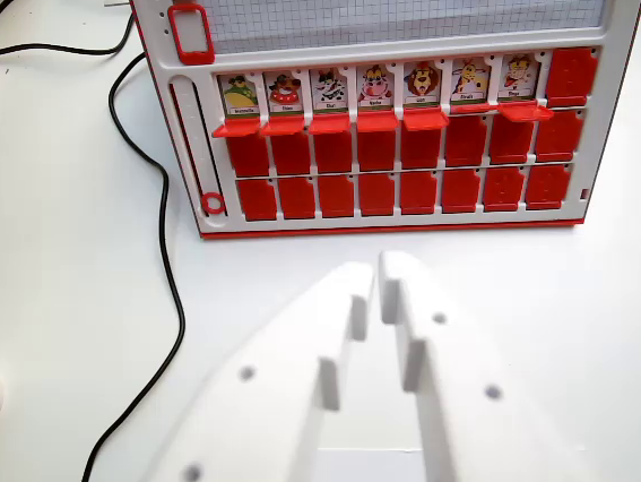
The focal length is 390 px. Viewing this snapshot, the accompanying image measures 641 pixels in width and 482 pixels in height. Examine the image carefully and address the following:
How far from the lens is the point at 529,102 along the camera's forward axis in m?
0.249

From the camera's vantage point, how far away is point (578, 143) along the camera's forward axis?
263 millimetres

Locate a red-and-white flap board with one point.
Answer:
(393, 132)

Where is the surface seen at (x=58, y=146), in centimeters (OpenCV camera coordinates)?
(-24.5, -8.9, 37.1)

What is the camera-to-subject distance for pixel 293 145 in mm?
276

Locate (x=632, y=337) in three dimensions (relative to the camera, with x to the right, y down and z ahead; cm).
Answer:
(21.8, 6.8, 27.1)

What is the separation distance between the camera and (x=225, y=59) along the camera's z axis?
24.6 cm

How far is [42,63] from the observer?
406 mm

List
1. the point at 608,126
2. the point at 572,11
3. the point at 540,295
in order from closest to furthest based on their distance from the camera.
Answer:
1. the point at 572,11
2. the point at 608,126
3. the point at 540,295

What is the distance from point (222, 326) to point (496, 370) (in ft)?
0.879

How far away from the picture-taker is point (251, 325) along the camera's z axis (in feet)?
0.998

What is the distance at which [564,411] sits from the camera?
262 millimetres

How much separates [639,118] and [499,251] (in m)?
0.178

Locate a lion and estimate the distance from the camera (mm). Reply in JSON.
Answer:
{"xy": [423, 82], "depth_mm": 254}

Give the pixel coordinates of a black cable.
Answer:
[165, 257]

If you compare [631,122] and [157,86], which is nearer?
[157,86]

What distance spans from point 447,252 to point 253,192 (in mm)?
158

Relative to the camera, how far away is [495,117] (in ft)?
0.842

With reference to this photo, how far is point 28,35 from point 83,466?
0.429m

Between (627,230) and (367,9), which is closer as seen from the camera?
(367,9)

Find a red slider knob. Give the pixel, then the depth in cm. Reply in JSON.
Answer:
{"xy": [191, 31], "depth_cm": 23.6}
